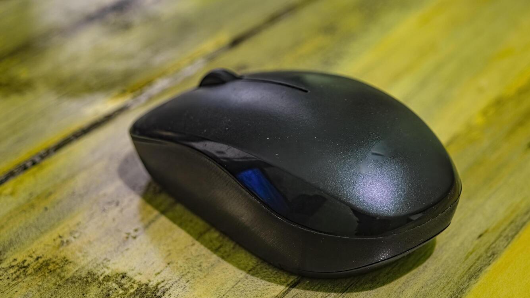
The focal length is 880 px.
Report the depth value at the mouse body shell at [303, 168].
23.8 centimetres
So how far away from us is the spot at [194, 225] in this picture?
26.9 centimetres
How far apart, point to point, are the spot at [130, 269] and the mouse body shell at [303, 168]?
6.2 centimetres
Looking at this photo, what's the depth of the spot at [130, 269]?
25.7 centimetres
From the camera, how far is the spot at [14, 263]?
26.1 centimetres
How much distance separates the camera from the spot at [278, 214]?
23.9 centimetres
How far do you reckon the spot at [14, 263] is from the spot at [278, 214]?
8.4 centimetres
